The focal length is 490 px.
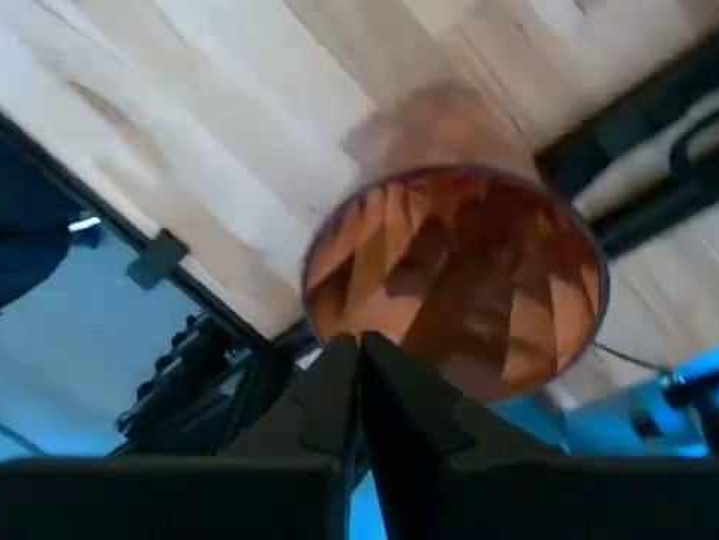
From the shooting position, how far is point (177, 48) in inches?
10.57

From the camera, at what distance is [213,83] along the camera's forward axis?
0.28 m

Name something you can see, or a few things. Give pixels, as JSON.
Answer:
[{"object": "see-through orange-red faceted cup", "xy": [457, 278]}]

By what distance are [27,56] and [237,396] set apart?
260 millimetres

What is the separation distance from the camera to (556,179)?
0.27m

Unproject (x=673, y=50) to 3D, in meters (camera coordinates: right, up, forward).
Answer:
(0.149, 0.105, 0.244)

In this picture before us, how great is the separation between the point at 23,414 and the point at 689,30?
6.441 feet

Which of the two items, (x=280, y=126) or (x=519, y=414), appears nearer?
(x=280, y=126)

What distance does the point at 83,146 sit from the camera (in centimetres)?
30.8

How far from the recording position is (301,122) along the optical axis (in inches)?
11.18

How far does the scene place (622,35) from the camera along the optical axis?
243mm

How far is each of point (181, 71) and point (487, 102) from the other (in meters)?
0.17

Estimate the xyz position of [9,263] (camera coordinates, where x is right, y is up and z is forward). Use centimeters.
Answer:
(-29.7, 0.6, 38.9)

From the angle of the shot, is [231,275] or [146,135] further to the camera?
[231,275]

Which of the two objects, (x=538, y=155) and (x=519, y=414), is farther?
(x=519, y=414)

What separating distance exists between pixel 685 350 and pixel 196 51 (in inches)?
14.06

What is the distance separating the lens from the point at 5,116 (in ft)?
1.00

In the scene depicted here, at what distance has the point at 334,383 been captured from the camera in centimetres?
7.6
